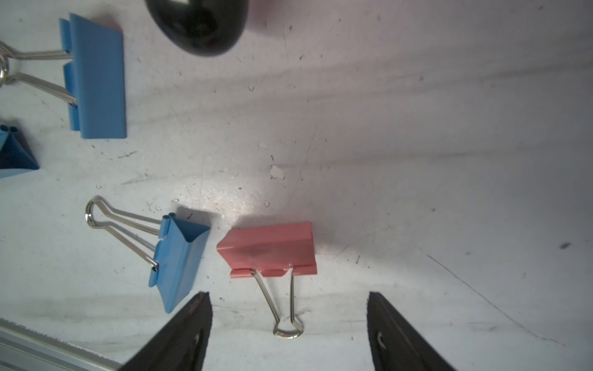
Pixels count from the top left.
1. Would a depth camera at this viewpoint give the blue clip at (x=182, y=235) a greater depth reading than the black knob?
yes
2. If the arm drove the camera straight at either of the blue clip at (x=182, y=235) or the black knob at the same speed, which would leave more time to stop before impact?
the blue clip
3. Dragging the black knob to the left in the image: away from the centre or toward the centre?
away from the centre
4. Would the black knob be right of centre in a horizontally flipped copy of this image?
yes
